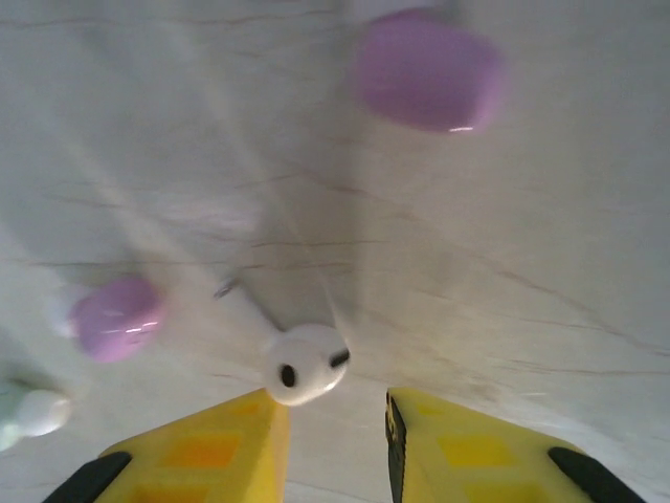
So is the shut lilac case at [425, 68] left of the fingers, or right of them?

For the shut lilac case at [425, 68], it's right.

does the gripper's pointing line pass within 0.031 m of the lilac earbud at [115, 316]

no

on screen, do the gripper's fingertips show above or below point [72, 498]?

The gripper's fingertips appear above point [72, 498] in the image.

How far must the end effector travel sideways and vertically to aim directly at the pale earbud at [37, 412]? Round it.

Roughly 0.08 m left and 0.02 m down.

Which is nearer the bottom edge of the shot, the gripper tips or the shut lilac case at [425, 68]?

The gripper tips are nearer the bottom of the shot than the shut lilac case at [425, 68].

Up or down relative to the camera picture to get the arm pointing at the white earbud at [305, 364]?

Looks like up.

